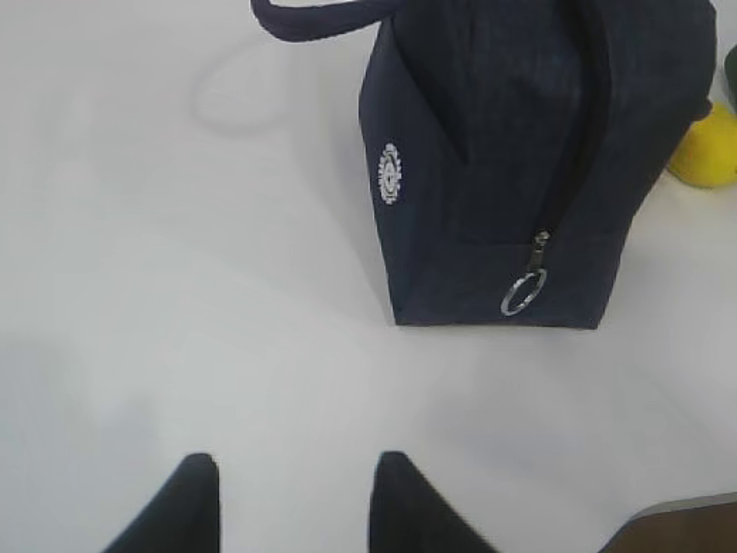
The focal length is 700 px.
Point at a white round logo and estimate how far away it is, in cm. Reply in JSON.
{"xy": [390, 164], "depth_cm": 44.9}
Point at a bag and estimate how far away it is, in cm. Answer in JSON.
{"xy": [524, 121], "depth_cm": 34.1}
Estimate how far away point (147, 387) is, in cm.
43.8
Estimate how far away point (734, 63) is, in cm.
54.5
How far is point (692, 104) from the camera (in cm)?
32.6
